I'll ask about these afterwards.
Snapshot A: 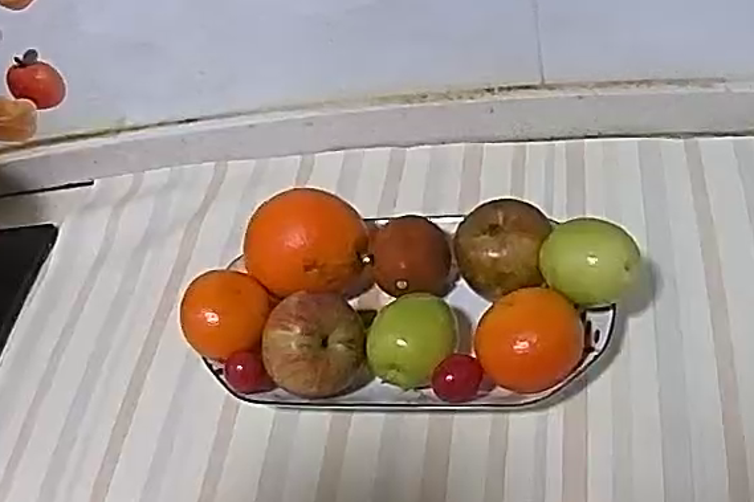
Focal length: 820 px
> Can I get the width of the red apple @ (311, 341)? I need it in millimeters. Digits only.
62
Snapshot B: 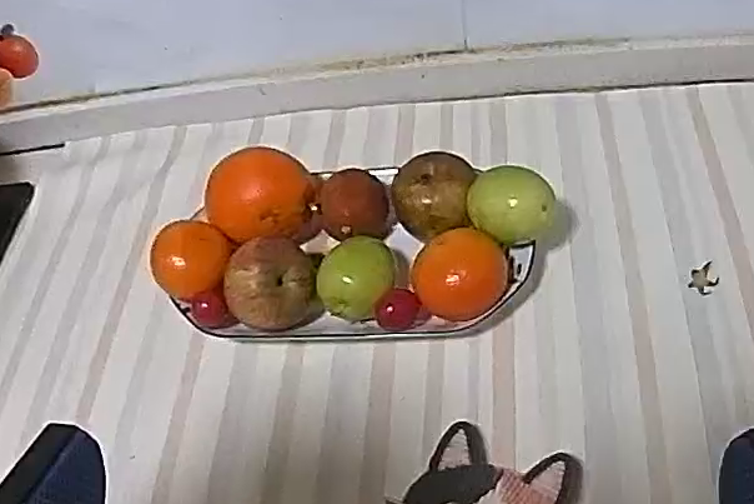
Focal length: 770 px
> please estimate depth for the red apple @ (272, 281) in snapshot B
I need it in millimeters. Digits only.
511
